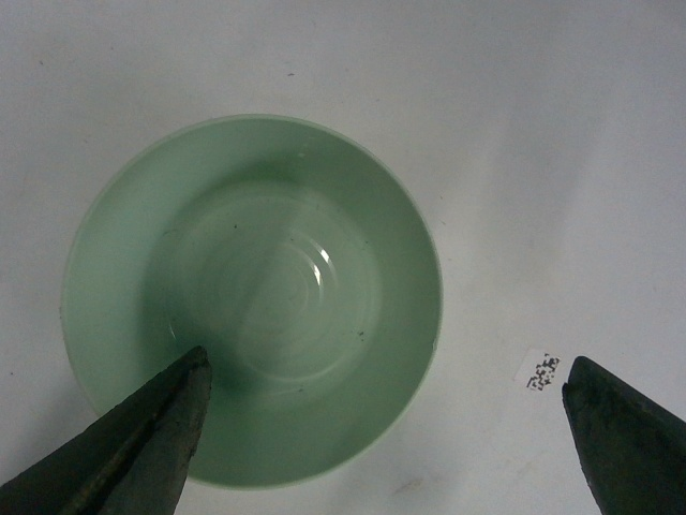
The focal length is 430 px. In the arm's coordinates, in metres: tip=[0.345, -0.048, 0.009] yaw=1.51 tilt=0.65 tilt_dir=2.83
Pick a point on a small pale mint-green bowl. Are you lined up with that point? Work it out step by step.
Small pale mint-green bowl: pixel (258, 291)
Spot straight below the gripper: (338, 339)
Offset right in the picture: about -0.034 m
Offset up in the picture: about 0.020 m
Picture right, in the arm's axes = (cos(yaw), sin(yaw)) = (cos(1.51), sin(1.51)) = (0.061, 0.998)
Picture up, in the arm's axes = (-sin(yaw), cos(yaw)) = (-0.998, 0.061)
Move = offset right * picture right + offset up * picture up = -0.034 * (0.061, 0.998) + 0.020 * (-0.998, 0.061) = (-0.022, -0.033) m
Target = tip + move = (0.345, -0.048) + (-0.022, -0.033) = (0.323, -0.081) m
Distance to move = sqrt((-0.022)^2 + (-0.033)^2) = 0.040 m
Lined up (within 0.02 m)? 0.040 >= 0.02, so no
